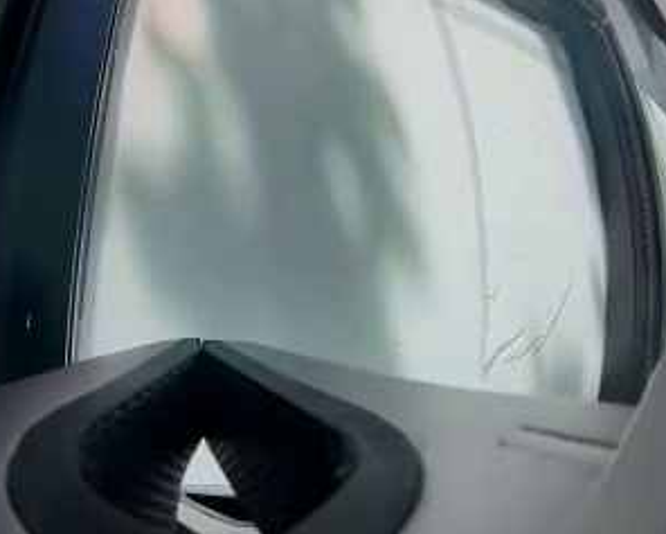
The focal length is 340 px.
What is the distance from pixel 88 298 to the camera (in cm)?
20.3

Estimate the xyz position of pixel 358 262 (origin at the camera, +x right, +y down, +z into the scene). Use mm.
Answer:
(23, -4, 320)

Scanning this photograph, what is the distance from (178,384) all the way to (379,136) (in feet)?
1.00

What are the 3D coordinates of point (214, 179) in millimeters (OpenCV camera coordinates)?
(-89, -67, 249)

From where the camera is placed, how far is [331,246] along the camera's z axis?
306mm

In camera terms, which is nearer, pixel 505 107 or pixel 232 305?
pixel 232 305

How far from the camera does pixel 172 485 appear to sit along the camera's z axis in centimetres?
10.1

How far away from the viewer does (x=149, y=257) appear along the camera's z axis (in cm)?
22.5

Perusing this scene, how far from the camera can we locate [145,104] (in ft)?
0.71

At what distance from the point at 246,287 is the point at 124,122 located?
16.3cm

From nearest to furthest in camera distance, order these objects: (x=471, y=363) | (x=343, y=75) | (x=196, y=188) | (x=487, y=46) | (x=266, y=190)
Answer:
(x=196, y=188) → (x=266, y=190) → (x=343, y=75) → (x=471, y=363) → (x=487, y=46)

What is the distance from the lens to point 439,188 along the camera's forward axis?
0.38 meters

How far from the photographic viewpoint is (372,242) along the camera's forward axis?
32.8 centimetres

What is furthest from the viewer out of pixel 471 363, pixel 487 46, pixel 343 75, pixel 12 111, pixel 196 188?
pixel 487 46

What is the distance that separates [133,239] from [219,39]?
0.641 feet

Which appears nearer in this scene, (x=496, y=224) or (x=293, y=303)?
(x=293, y=303)

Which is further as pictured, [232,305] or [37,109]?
[232,305]

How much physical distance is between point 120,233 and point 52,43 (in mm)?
141

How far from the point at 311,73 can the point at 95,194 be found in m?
0.23

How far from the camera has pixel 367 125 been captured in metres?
0.33

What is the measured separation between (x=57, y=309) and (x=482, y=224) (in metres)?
0.42

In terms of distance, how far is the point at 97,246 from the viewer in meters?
0.20

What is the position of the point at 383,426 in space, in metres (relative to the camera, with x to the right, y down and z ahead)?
(0.012, 0.034, 0.076)
